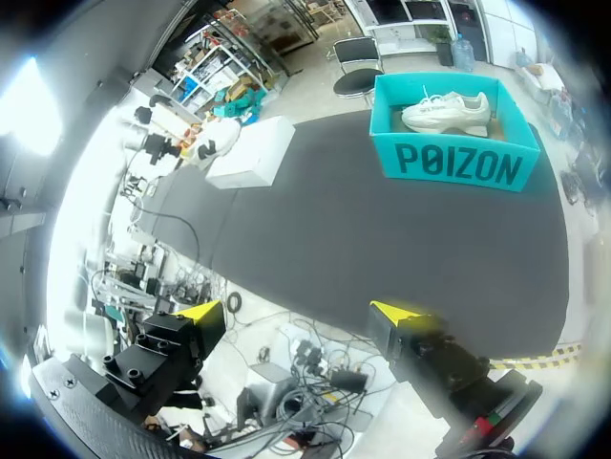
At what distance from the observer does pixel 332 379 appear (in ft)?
2.97

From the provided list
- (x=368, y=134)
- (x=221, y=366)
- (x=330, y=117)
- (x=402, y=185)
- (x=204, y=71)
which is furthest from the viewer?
(x=204, y=71)

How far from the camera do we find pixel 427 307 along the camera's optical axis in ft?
1.10

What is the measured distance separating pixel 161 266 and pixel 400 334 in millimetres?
3578

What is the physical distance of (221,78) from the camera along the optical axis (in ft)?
8.70

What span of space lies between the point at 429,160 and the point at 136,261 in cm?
415.3

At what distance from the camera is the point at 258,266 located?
2.042 feet

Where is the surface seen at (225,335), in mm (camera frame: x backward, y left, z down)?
(-1595, 676, 947)

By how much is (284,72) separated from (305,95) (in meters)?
1.26

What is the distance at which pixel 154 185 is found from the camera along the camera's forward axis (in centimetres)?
217.3

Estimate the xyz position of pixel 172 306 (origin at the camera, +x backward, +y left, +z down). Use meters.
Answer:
(-1.658, 1.292, 0.757)

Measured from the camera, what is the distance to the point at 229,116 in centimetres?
281.7

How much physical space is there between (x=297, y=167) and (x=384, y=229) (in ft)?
1.27

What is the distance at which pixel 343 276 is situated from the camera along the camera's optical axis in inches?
18.35

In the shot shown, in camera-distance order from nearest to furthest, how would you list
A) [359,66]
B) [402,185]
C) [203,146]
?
[402,185], [203,146], [359,66]

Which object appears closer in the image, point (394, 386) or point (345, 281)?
point (345, 281)

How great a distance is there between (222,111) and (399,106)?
3.18m

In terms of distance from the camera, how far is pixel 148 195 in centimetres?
223.7

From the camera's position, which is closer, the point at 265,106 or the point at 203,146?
the point at 203,146

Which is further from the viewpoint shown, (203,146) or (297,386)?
(297,386)

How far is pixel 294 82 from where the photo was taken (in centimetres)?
271.9

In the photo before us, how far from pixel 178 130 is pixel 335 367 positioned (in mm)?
5502

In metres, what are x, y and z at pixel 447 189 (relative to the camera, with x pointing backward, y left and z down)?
(-0.386, -0.359, -0.102)
